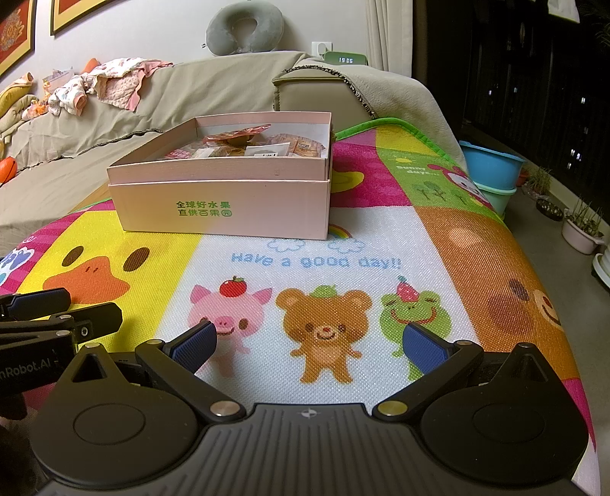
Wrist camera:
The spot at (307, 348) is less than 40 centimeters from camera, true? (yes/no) yes
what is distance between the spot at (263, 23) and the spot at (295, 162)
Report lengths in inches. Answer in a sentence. The real-world distance between the spot at (263, 23) and the spot at (295, 162) is approximately 42.0 inches.
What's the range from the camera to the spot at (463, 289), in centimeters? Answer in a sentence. The depth of the spot at (463, 289) is 17.7 centimeters.
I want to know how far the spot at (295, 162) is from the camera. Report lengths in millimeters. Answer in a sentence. In this image, the depth of the spot at (295, 162) is roughly 187 millimeters.
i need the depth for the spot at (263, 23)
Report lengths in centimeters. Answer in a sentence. From the lens, the spot at (263, 23) is about 81.8 centimeters away.
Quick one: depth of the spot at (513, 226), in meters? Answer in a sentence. The spot at (513, 226) sits 1.265 meters from the camera.
